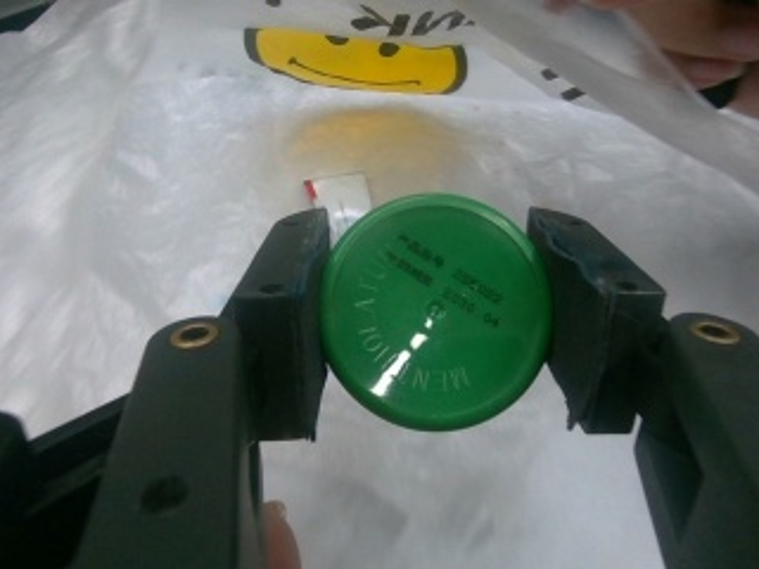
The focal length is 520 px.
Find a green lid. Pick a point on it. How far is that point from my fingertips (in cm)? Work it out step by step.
Where the fingertips would meet: at (424, 262), depth ≈ 10.8 cm
Green lid: at (432, 290), depth ≈ 8.3 cm
Ahead = object depth − fingertip depth = 8.3 − 10.8 = -2.5 cm
Right of the fingertips ≈ 0.0 cm
Down from the fingertips ≈ 0.5 cm
Distance = √(ahead² + right² + down²) = √((-2.5)² + 0.0² + 0.5²) = 2.5 cm
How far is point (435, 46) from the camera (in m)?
0.27
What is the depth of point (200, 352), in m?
0.07
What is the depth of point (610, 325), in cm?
7.4
